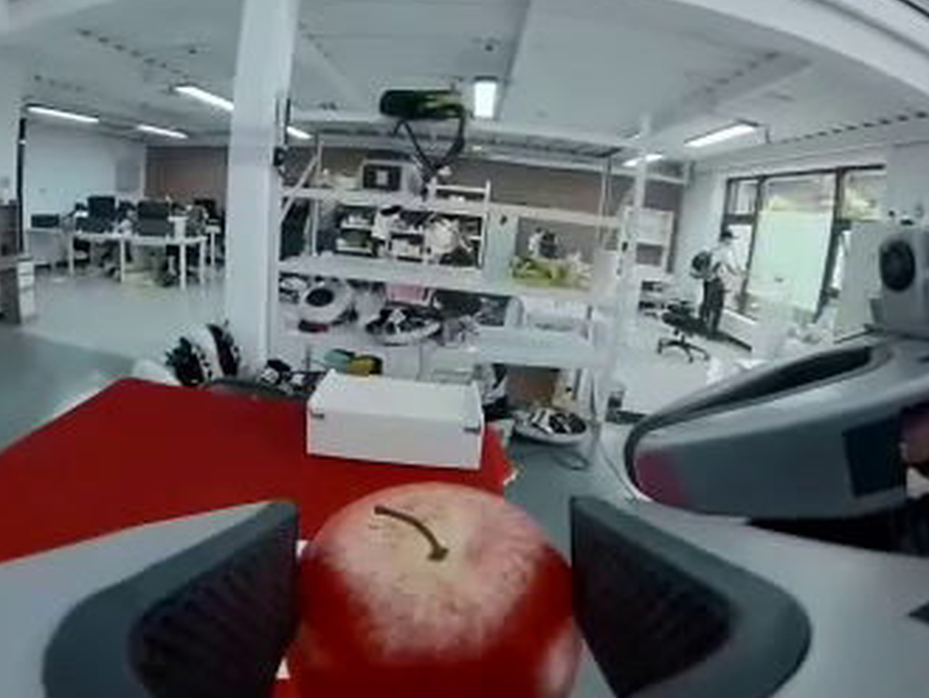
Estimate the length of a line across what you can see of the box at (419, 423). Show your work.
Actual size ≈ 24.5 cm
Edges: (307, 412), (484, 430)
Size in pixels = √((484 - 307)² + (430 - 412)²) = 178 px
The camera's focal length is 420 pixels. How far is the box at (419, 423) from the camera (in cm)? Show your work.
Depth = focal length · actual size / size in pixels = 420 · 24.5 / 178 = 57.8 cm
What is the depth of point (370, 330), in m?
2.354
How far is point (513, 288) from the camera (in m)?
2.252
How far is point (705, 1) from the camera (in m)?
1.763
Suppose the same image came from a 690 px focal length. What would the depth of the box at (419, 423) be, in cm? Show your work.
Depth = focal length · actual size / size in pixels = 690 · 24.5 / 178 = 95.0 cm
